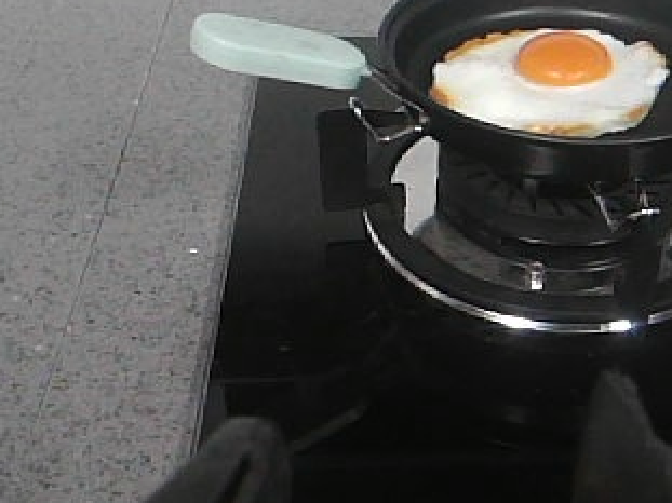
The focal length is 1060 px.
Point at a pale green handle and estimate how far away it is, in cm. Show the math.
Pixel: (240, 44)
Edge pixels: (190, 35), (367, 68)
Span in the image = √((367 - 190)² + (68 - 35)²) = 180 px
Real span ≈ 6.4 cm
Depth = focal length · real span / span in the image = 1060 · 6.4 / 180 = 37.7 cm
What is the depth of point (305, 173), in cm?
51.0
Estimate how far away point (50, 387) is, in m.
0.402
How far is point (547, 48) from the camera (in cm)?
45.4
